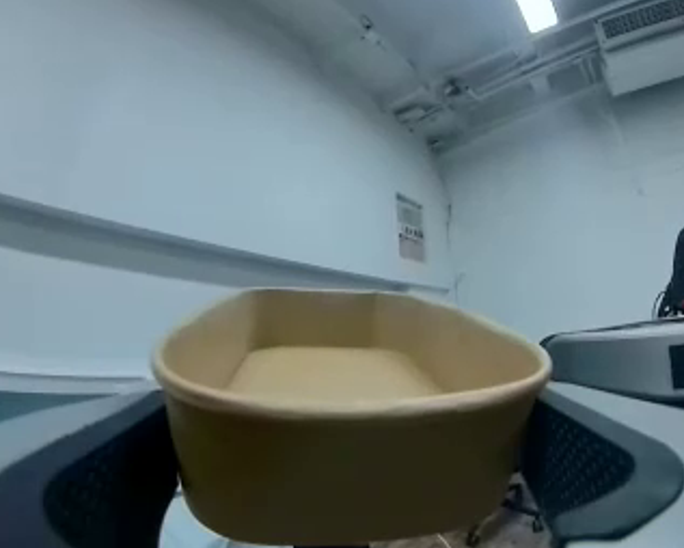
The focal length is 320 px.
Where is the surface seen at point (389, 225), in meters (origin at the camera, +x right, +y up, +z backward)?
(0.366, 0.373, -2.467)

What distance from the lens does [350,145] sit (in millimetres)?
2244

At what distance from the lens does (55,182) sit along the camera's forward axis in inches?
37.22

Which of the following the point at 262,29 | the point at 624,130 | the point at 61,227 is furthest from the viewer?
the point at 624,130

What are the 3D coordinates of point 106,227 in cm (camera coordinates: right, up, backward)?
(-97.2, 17.0, -117.4)

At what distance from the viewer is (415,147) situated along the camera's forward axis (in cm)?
299.4

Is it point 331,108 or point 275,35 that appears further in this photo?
point 331,108

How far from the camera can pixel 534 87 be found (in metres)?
2.456

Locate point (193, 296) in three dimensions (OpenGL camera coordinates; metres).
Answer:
(-0.692, -0.115, -1.454)

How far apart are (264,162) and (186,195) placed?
498 millimetres

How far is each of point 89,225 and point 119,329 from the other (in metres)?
0.443

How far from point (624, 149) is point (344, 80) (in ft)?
8.003

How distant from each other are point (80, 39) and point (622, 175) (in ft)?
12.015

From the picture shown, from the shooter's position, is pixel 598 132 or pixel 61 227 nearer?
pixel 61 227

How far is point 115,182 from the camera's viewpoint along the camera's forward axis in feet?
3.672

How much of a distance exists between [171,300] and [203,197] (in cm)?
49.2

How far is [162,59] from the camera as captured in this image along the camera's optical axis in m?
1.264

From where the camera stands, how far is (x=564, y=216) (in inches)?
96.35

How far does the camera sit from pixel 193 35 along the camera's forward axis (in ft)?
4.525

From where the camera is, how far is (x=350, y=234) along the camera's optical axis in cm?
212.4

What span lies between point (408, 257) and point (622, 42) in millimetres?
2345

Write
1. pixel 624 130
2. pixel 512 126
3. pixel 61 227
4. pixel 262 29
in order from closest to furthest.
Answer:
pixel 61 227, pixel 262 29, pixel 624 130, pixel 512 126
